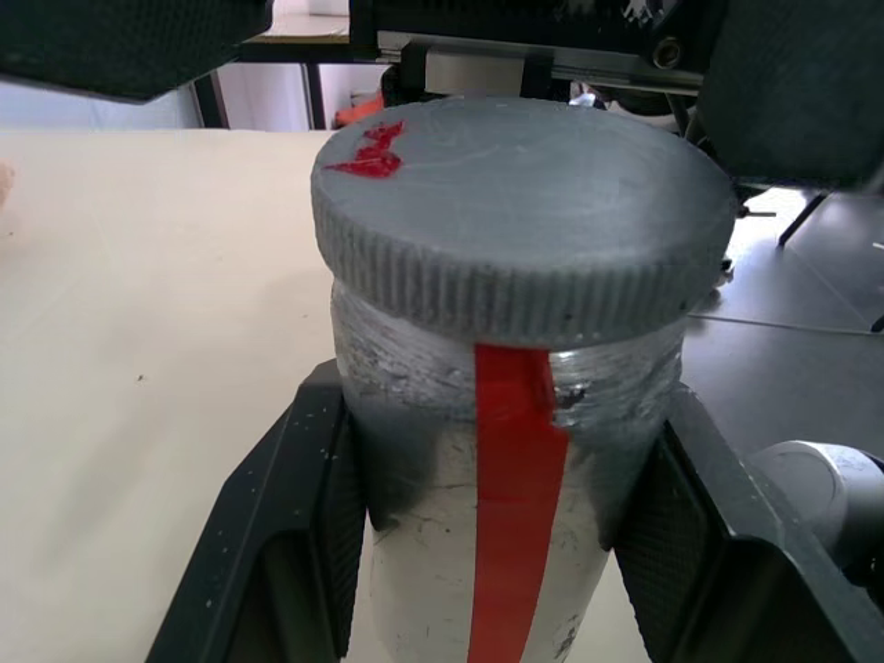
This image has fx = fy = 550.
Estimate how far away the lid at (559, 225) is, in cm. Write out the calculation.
True size ≈ 4.6 cm
Opposite edges: (314, 207), (729, 238)
Apparent size = √((729 − 314)² + (238 − 207)²) = 416 px
Distance = focal length × true size / apparent size = 550 × 4.6 / 416 = 6.1 cm
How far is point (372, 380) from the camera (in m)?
0.064
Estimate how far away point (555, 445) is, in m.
0.060
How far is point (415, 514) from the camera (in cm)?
7.1
